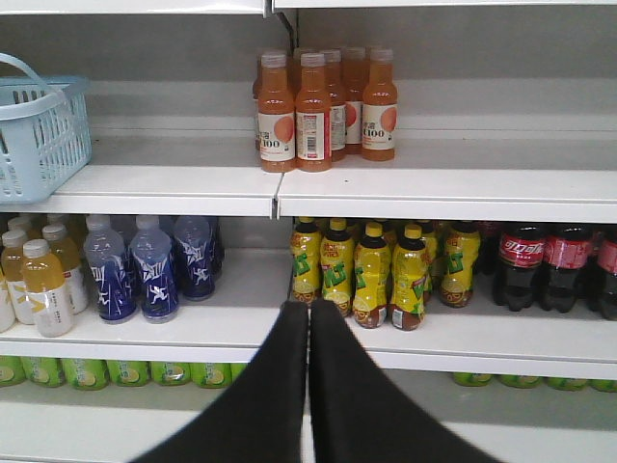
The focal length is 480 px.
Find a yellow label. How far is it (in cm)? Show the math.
Pixel: (305, 243)
Opposite edges: (293, 266), (318, 266)
Size in pixels = 318 - 293 = 25 px
Physical size: about 4.9 cm
Distance from the camera = focal length * physical size / size in pixels = 480 * 4.9 / 25 = 94.1 cm
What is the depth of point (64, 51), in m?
1.014
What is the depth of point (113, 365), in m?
1.082
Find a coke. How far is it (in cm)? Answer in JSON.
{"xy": [522, 243], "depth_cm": 88.8}
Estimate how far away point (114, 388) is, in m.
1.117
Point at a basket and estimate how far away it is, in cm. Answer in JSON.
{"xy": [45, 145], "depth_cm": 72.4}
